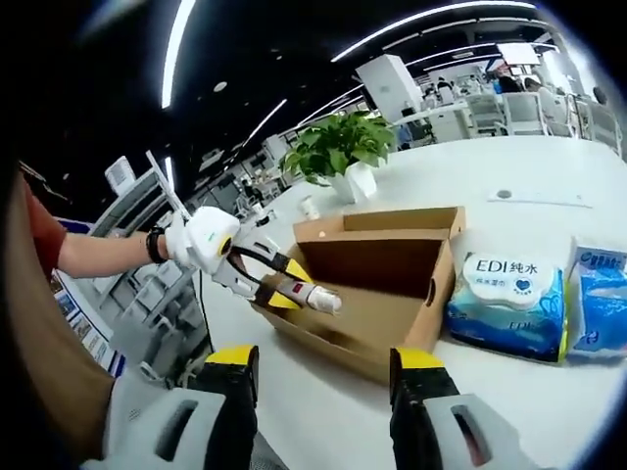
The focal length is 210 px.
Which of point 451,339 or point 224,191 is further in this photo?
point 224,191

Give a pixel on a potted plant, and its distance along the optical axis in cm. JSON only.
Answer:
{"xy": [338, 152], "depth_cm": 51.2}

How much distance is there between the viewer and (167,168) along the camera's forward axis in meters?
3.236

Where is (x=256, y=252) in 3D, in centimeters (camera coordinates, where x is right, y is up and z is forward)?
(-9.1, 0.0, 26.9)

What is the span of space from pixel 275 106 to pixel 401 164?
194.30 inches

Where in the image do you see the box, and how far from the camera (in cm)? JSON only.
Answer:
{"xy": [432, 294], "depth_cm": 17.3}

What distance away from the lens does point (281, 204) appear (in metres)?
1.361

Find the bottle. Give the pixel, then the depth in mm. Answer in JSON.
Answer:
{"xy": [311, 296], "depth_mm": 253}

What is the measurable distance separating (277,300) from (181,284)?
196.5 cm

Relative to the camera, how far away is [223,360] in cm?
8.7

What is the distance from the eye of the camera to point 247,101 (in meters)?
3.169

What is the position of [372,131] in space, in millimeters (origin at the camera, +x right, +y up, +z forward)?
(144, 359, 527)

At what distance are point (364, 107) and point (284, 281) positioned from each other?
20.014ft

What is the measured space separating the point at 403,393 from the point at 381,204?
0.559m

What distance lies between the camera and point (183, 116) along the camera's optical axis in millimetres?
2224

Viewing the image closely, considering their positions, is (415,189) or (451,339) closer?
(451,339)

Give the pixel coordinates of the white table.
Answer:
[549,175]

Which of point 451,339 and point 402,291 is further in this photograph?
point 402,291

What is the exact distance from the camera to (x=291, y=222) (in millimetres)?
883

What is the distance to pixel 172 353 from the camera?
1.251 meters

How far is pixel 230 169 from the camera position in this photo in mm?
5236
